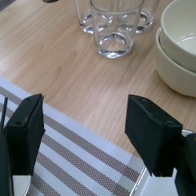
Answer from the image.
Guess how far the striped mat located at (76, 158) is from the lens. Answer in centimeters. Estimated at 21.3 cm.
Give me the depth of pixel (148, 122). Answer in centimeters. 8.5 cm from the camera.
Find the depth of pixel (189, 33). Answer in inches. Maybe 10.3 in.
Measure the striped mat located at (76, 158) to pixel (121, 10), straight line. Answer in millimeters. Estimated: 242 mm.
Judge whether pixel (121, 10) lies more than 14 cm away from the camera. Yes
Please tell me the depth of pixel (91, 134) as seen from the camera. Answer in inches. Maybe 9.0 in.
